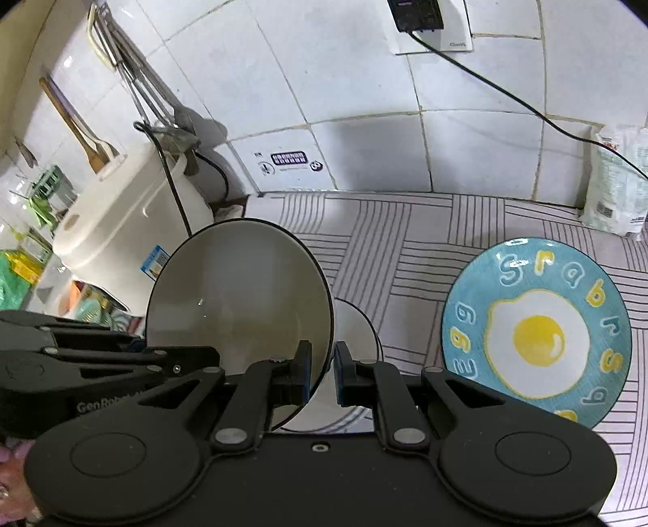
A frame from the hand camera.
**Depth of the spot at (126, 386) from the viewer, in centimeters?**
Close to 9.5 centimeters.

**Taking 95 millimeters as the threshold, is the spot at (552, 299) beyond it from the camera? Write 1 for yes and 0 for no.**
1

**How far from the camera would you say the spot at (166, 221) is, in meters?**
Approximately 0.394 meters.

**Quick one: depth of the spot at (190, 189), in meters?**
0.448 meters.

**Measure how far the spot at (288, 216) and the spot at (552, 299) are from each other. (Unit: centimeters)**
Estimated: 37.4 centimeters.

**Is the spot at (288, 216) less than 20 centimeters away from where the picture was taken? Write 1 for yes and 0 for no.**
0

